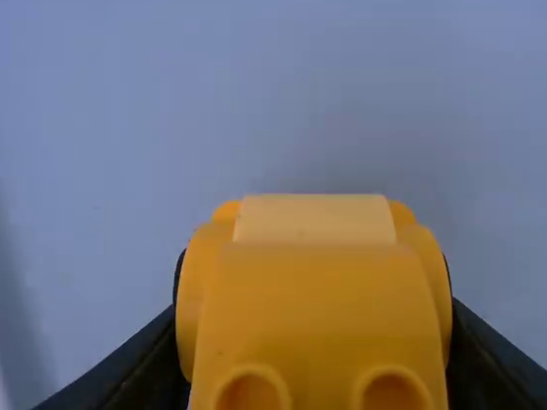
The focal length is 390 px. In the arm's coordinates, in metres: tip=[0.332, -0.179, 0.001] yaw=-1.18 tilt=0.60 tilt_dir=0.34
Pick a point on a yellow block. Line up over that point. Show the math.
Yellow block: at (319, 314)
Going straight down, the gripper lands at: (313, 322)
Error right in the picture ≈ 0.001 m
Error up in the picture ≈ 0.007 m
Picture right, in the arm's axes = (cos(yaw), sin(yaw)) = (cos(-1.18), sin(-1.18)) = (0.381, -0.925)
Picture up, in the arm's axes = (-sin(yaw), cos(yaw)) = (0.925, 0.381)
Move = error right * picture right + error up * picture up = 0.001 * (0.381, -0.925) + 0.007 * (0.925, 0.381) = (0.007, 0.002) m
Target = tip + move = (0.332, -0.179) + (0.007, 0.002) = (0.339, -0.177) m
Distance to move = sqrt(0.007^2 + 0.002^2) = 0.007 m
Lined up to begin with (within 0.02 m)? 0.007 < 0.02, so yes
